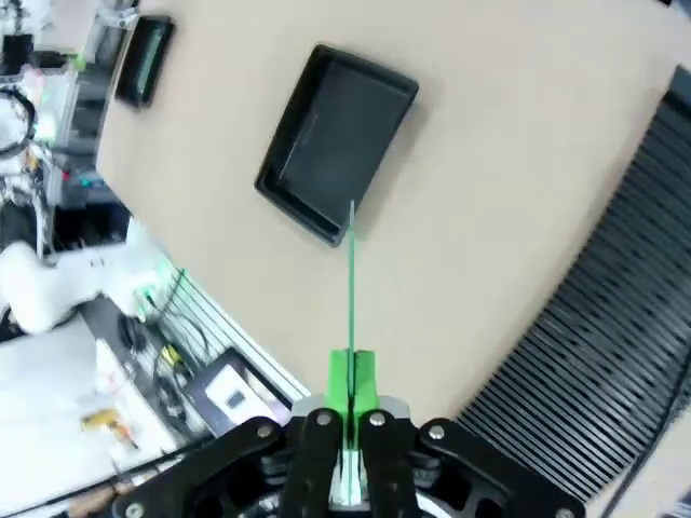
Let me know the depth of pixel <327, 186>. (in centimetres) approx. 43.4 centimetres
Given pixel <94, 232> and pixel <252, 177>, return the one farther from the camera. pixel <94, 232>
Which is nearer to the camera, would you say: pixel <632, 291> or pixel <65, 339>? pixel <632, 291>
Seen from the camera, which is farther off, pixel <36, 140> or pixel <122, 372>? pixel <36, 140>
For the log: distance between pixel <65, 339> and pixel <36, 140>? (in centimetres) approx. 234.5 centimetres
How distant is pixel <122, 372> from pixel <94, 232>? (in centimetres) approx. 182.0 centimetres
